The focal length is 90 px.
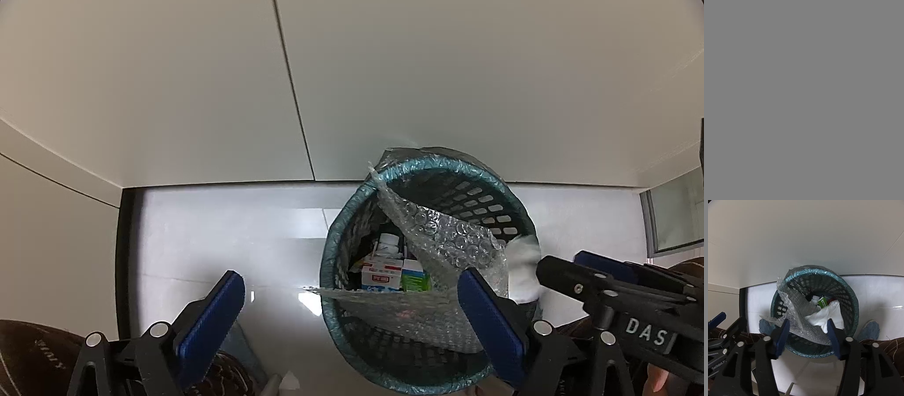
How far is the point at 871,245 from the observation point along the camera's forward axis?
130 millimetres

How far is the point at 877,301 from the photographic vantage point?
0.41m

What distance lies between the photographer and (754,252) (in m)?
0.17

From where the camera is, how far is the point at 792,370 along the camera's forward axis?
55.3 centimetres

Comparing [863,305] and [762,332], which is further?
[762,332]

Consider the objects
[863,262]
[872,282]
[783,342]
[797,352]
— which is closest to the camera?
[783,342]

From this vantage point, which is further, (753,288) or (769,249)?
(753,288)

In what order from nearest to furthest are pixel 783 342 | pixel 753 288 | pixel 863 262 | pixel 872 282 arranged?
pixel 783 342 → pixel 863 262 → pixel 872 282 → pixel 753 288

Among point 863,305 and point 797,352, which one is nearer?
point 797,352

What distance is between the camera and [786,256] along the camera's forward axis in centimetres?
20.5

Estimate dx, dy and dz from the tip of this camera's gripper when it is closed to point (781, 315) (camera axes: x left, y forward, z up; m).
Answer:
(0.102, 0.223, -0.030)

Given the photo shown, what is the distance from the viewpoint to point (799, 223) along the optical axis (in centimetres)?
10.2

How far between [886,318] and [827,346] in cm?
41.4

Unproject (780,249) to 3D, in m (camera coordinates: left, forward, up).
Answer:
(0.055, 0.176, 0.103)

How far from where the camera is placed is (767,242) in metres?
0.14

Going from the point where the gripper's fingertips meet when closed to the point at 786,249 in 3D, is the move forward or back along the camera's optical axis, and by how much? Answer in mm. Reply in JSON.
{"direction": "forward", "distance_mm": 44}

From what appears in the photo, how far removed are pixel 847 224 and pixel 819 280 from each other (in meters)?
0.22

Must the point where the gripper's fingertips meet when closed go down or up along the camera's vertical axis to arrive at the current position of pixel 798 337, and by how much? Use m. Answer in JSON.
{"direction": "down", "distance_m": 0.133}

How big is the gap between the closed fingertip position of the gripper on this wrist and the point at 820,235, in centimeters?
14.4

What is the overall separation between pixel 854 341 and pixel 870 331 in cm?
44.5

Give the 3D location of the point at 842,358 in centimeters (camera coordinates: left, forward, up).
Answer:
(-3.1, 6.3, -5.2)

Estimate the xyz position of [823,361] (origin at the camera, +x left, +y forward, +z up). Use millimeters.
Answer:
(-110, 493, -416)

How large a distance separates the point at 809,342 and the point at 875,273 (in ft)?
1.26

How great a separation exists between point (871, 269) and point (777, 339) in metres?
0.34

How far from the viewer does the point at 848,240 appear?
0.436ft

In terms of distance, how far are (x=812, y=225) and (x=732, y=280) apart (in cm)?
47.3

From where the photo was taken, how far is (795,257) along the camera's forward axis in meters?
0.22
